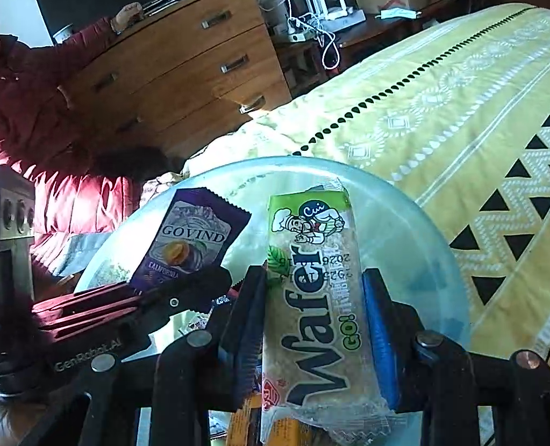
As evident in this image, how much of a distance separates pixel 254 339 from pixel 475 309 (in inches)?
11.03

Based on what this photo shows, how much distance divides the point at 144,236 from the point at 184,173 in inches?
11.55

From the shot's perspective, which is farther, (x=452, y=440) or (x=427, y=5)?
(x=427, y=5)

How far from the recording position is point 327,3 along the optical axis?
1.231 metres

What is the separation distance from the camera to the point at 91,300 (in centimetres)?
17.9

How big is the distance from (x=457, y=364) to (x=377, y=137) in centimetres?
48.2

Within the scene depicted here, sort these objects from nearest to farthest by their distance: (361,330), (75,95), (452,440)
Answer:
(452,440), (361,330), (75,95)

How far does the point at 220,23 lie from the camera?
3.117ft

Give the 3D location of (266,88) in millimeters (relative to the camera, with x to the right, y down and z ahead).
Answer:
(-38, -496, 1156)

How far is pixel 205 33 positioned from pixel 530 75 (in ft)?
3.138

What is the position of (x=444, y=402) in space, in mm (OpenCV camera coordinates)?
(34, 39, 55)

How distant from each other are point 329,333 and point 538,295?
30.0 centimetres

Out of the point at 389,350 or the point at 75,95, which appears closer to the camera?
the point at 389,350

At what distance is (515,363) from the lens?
6.1 cm

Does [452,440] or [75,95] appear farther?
[75,95]

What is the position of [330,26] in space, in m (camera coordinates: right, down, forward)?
(0.213, -0.806, 1.170)

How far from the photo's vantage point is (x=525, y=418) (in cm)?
4.5

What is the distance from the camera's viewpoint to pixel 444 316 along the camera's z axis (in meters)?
0.183

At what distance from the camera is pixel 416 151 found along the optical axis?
1.463ft

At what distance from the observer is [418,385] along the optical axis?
0.066 meters

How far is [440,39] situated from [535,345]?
0.730 metres

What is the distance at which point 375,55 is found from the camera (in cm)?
69.3

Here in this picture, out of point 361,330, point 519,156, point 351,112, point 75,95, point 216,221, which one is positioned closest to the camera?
point 361,330
